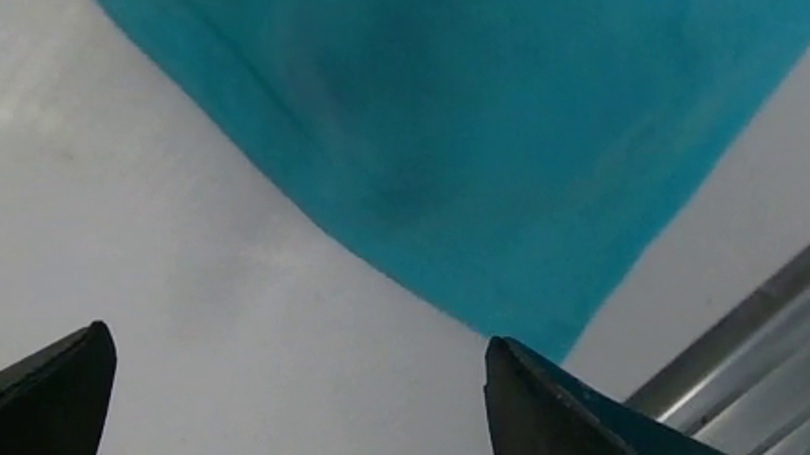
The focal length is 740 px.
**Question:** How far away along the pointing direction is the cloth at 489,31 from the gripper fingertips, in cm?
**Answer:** 10.1 cm.

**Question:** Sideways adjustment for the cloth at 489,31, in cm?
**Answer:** 5.0 cm to the right.

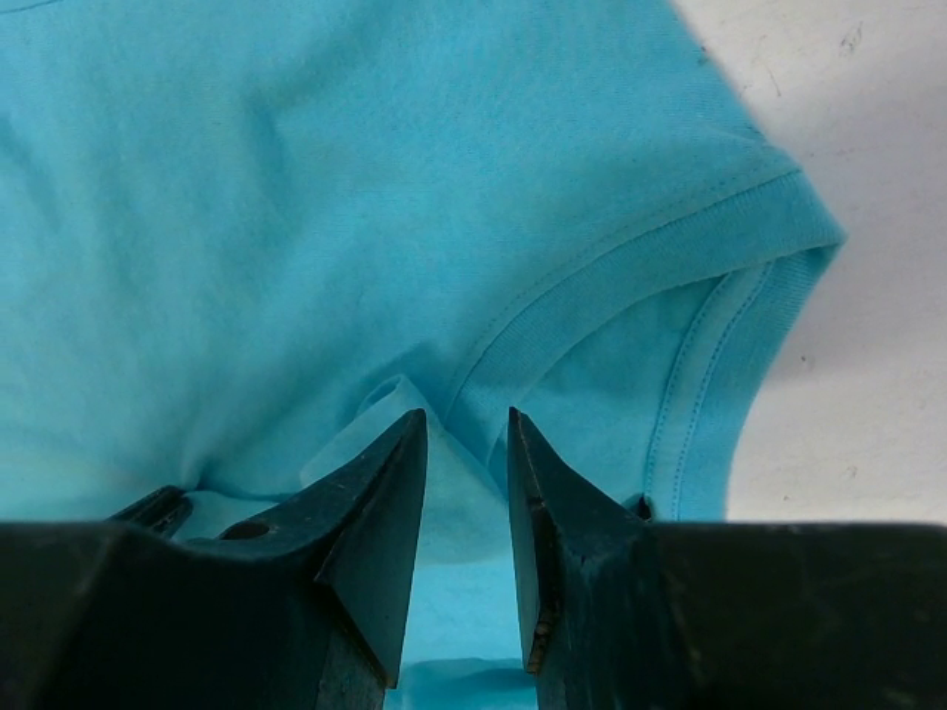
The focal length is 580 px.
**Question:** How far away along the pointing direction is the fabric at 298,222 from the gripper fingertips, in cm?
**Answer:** 4.4 cm.

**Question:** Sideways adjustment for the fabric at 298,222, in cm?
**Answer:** 4.5 cm to the left.

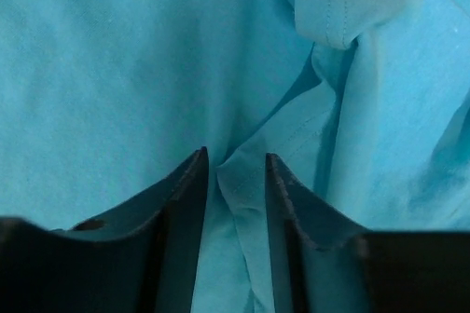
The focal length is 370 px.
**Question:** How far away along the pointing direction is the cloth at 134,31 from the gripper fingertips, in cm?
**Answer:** 3.9 cm.

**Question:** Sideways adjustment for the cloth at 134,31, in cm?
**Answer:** 4.1 cm to the left.

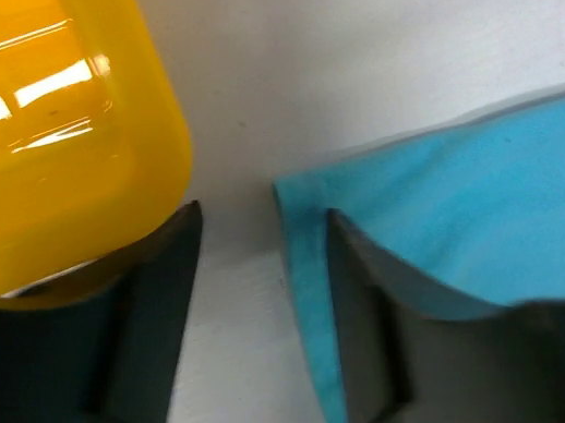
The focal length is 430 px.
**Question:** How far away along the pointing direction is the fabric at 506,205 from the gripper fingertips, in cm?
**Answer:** 2.2 cm.

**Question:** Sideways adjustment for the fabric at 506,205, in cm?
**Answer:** 10.3 cm to the right.

